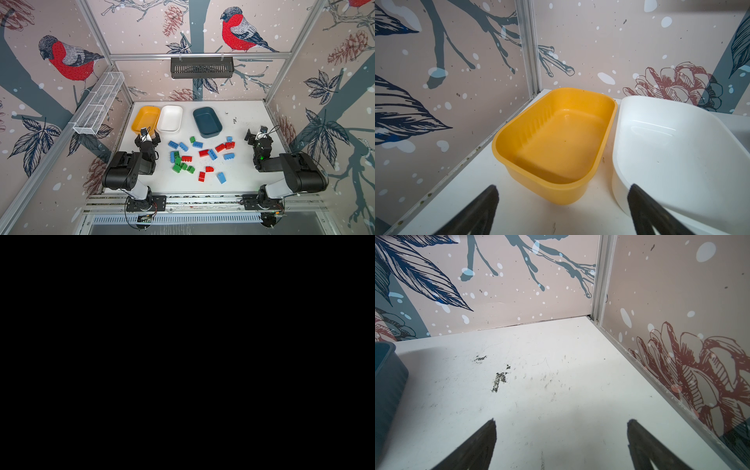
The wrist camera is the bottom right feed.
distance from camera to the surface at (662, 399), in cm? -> 23.0cm
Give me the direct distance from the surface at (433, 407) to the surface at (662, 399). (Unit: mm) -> 387mm
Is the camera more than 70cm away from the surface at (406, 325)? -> no
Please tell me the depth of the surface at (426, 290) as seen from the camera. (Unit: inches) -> 14.3in
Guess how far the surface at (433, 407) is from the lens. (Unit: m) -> 0.216m
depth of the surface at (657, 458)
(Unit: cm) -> 6.4cm
